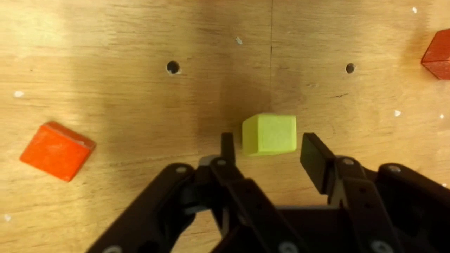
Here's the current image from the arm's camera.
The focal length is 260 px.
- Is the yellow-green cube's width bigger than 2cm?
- Yep
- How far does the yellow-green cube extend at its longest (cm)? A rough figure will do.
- ~4cm
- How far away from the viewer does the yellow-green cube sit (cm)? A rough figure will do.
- ~19cm
